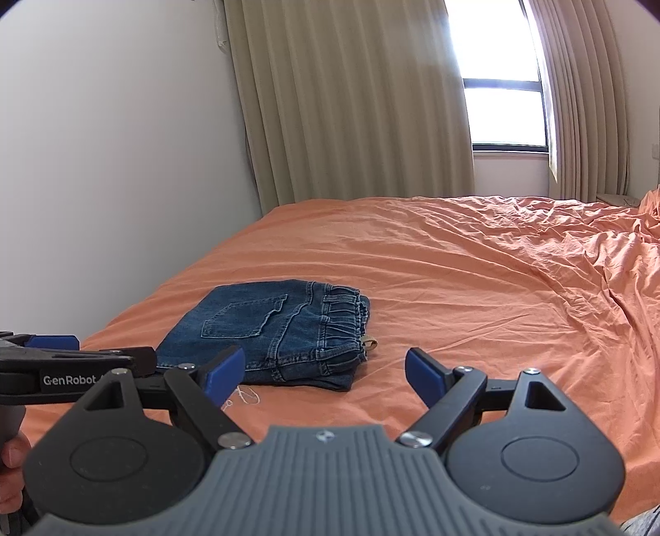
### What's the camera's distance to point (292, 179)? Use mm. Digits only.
1772

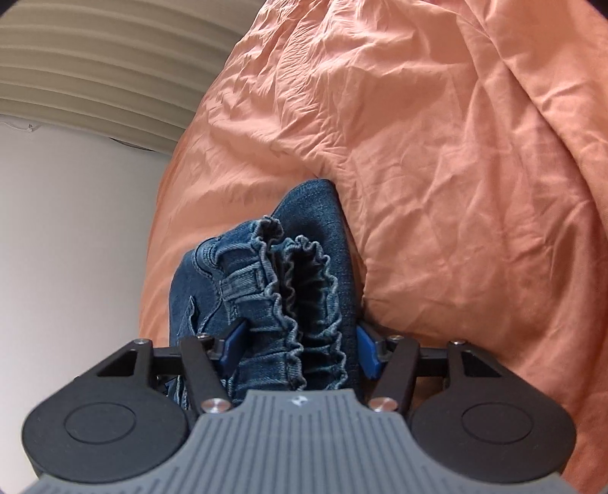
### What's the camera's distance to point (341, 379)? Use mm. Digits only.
105

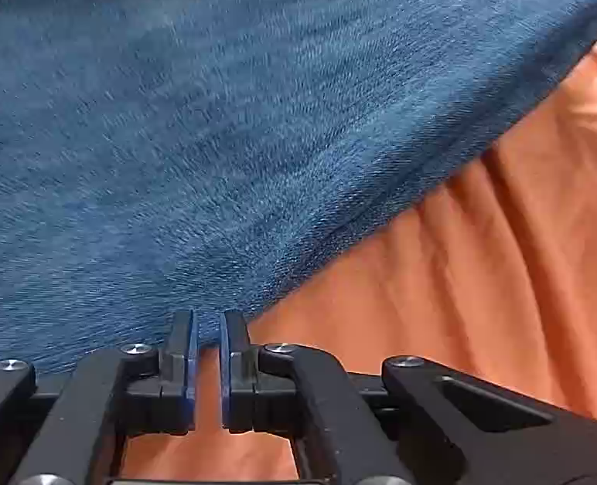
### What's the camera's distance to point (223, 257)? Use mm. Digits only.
203

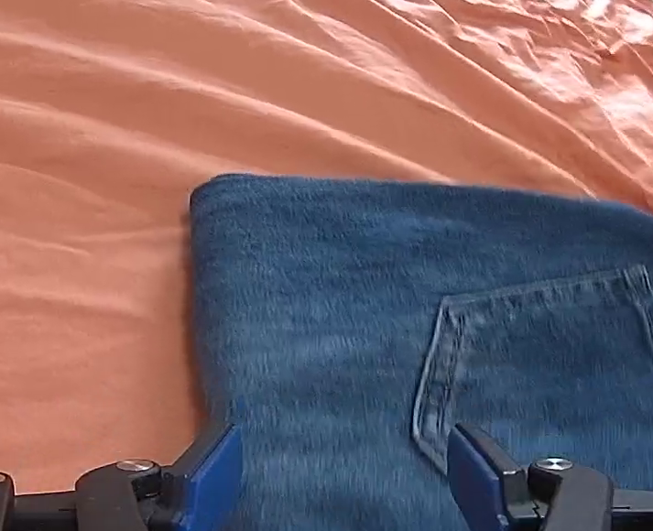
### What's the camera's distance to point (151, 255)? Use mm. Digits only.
282

